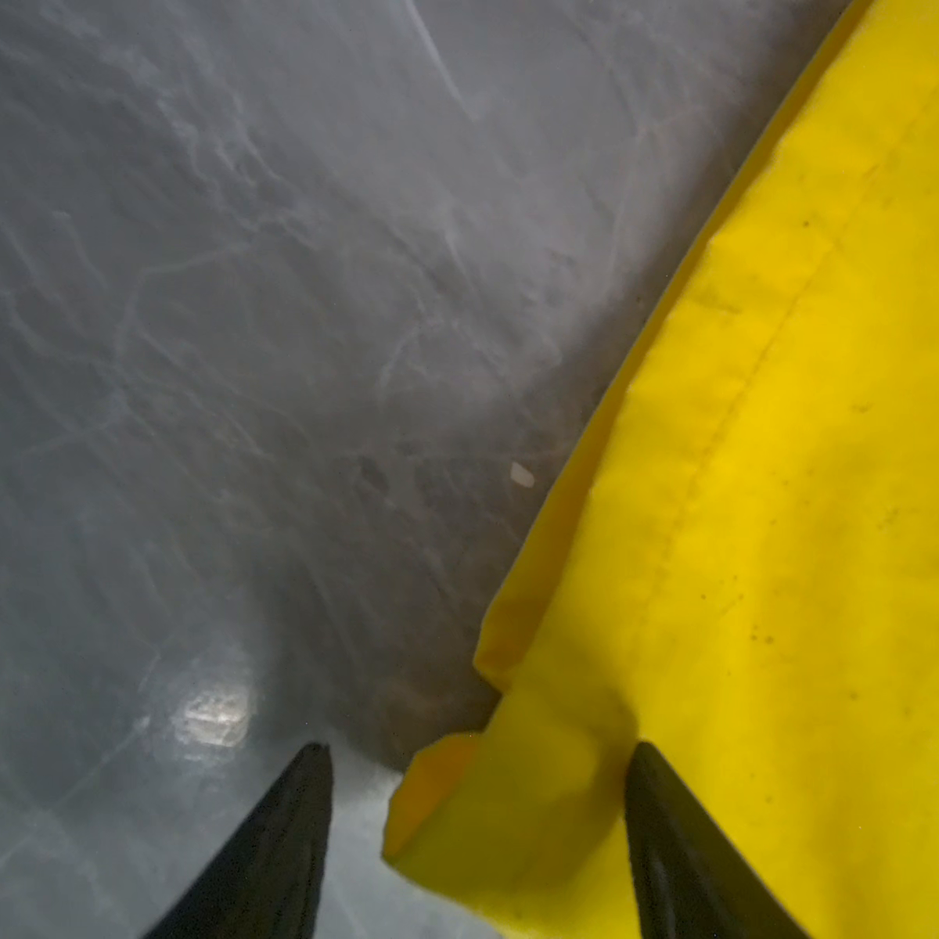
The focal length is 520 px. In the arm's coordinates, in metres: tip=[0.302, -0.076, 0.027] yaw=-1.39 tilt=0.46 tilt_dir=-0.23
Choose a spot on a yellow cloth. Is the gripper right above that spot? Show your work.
Yellow cloth: at (890, 569)
Going straight down, the gripper lands at: (477, 778)
Error right in the image ≈ 0.096 m
Error up in the image ≈ 0.029 m
Image right, in the arm's axes = (cos(yaw), sin(yaw)) = (cos(-1.39), sin(-1.39)) = (0.180, -0.984)
Image up, in the arm's axes = (-sin(yaw), cos(yaw)) = (0.984, 0.180)
Move = error right · image right + error up · image up = 0.096 · (0.180, -0.984) + 0.029 · (0.984, 0.180) = (0.046, -0.089) m
New position = tip + move = (0.302, -0.076) + (0.046, -0.089) = (0.348, -0.165) m
Length of the move = √(0.046² + (-0.089)²) = 0.100 m
Lined up (within 0.02 m)? 0.100 ≥ 0.02, so no
